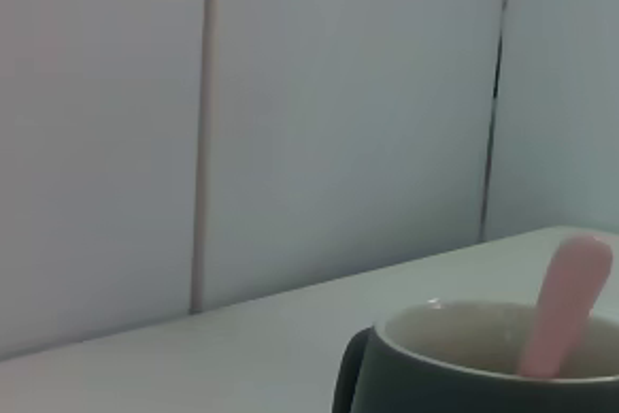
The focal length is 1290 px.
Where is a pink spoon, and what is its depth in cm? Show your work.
Pixel: (581, 265)
Edge pixels: (540, 298), (588, 321)
Apparent size = √((588 − 540)² + (321 − 298)²) = 53 px
Real size ≈ 1.5 cm
Depth = focal length × real size ÷ apparent size = 1290 × 1.5 ÷ 53 = 36.5 cm
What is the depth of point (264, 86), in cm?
68.4
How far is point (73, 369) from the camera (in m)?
0.577
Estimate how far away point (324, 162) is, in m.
0.750
